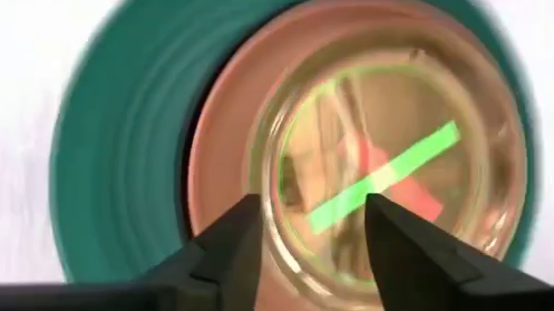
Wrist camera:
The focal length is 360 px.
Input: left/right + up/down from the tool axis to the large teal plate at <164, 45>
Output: Move 3.0 in left and 1.7 in up.
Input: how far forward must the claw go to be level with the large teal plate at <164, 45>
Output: Around 4.3 in to go.
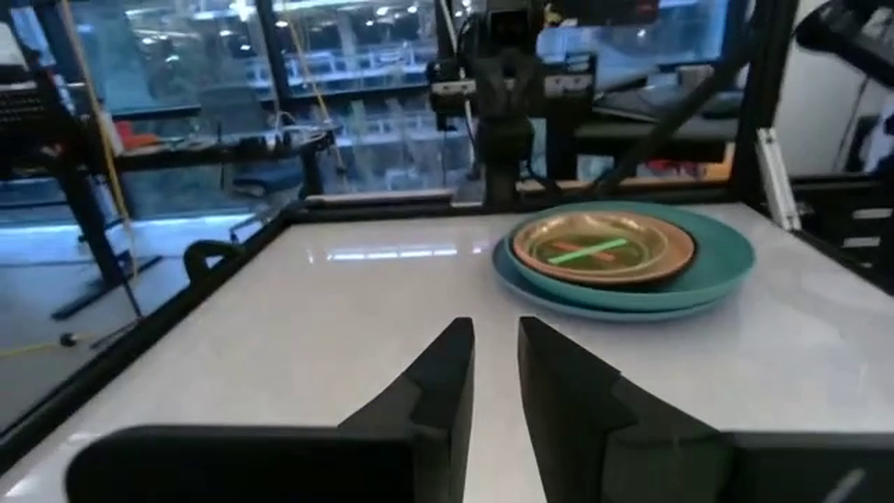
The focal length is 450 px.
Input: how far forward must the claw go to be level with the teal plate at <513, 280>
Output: Around 13.1 in to go.
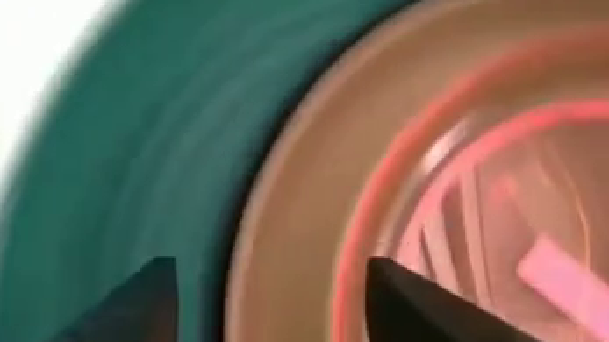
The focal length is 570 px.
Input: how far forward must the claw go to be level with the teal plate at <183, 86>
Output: Around 2.4 in to go.
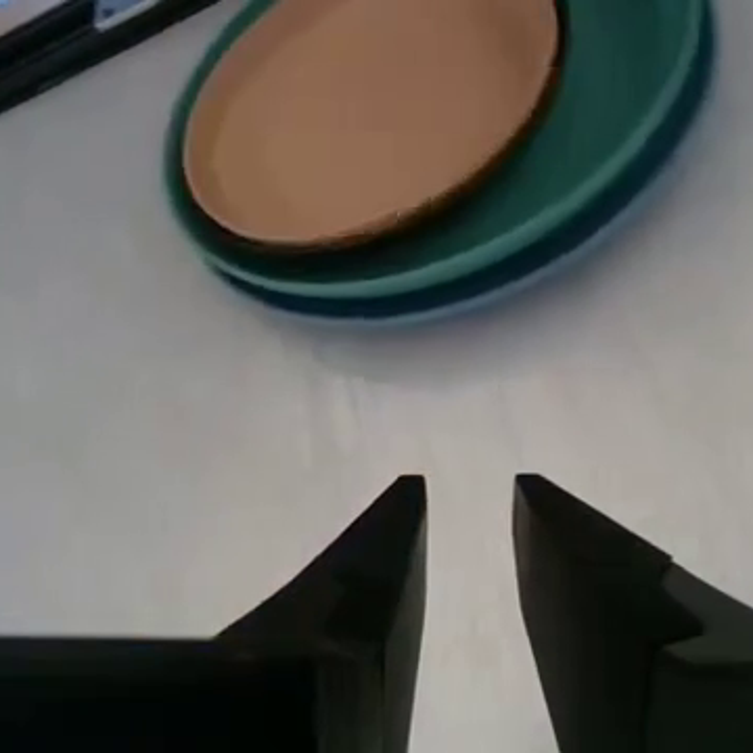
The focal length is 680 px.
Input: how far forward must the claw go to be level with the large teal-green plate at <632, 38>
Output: Around 8.2 in to go.
